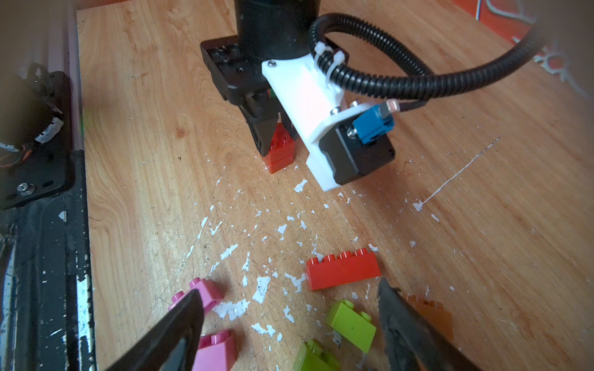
In camera terms, does the TCP go up or down to point at the lime green brick at (352, 322)?
(A) up
(B) down
(B) down
Is the pointing axis of your fingers within 3.4cm of the long red brick at (342, 271)?
(A) Yes
(B) No
(B) No
Is the lime green brick at (352, 322) to the gripper's left or to its right?
(A) left
(B) right
(B) right
